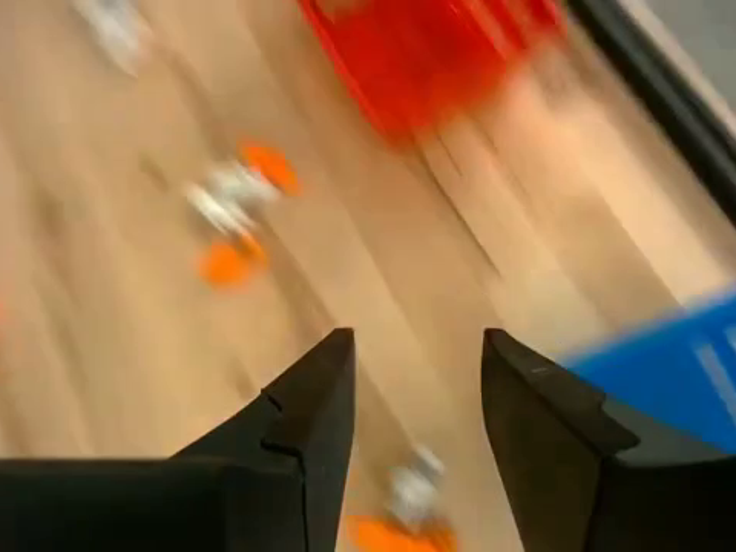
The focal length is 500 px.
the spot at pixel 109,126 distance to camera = 13 inches
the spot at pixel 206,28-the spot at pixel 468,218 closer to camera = The spot at pixel 468,218
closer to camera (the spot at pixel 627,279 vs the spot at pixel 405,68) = The spot at pixel 627,279
